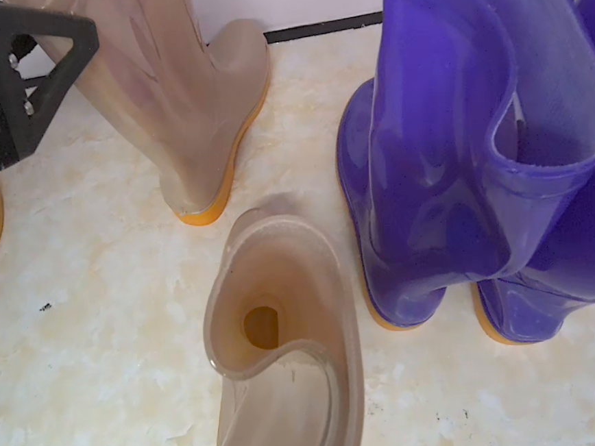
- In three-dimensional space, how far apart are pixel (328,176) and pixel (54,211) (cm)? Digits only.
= 31.0
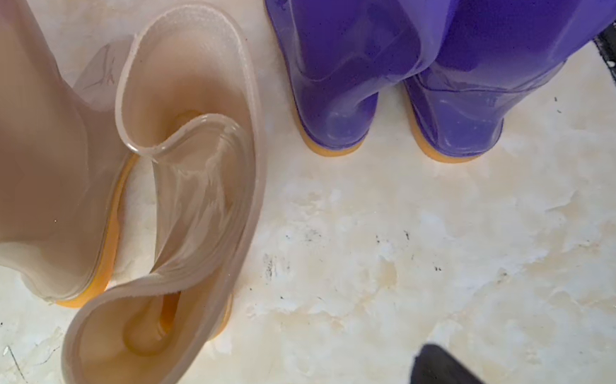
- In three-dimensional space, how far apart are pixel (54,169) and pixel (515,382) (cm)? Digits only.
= 34.1
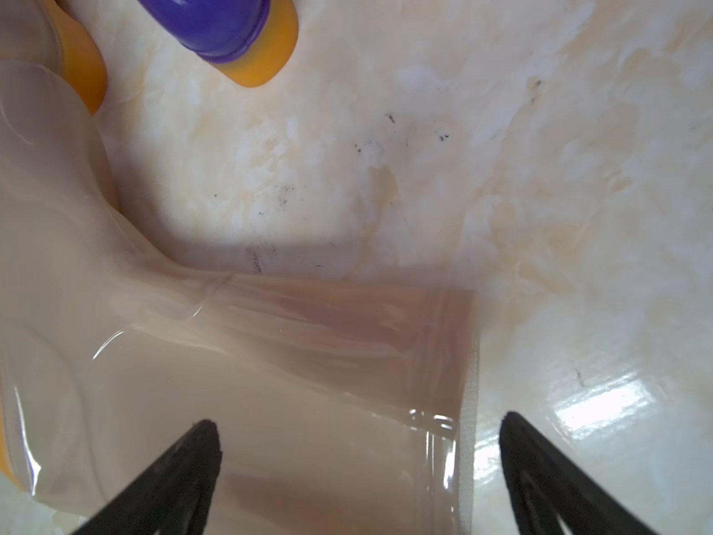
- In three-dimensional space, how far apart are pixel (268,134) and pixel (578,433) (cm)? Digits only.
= 21.4
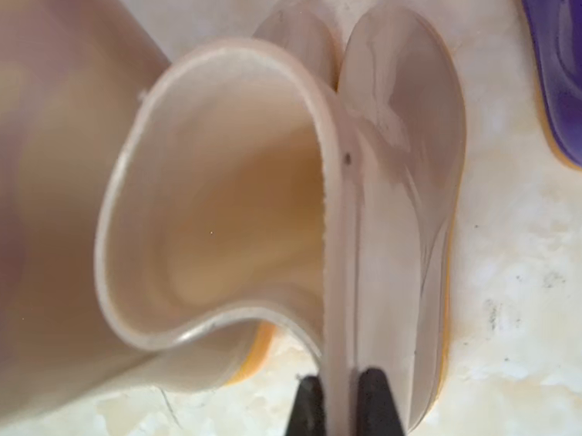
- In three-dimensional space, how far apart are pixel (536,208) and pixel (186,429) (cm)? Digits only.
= 27.3
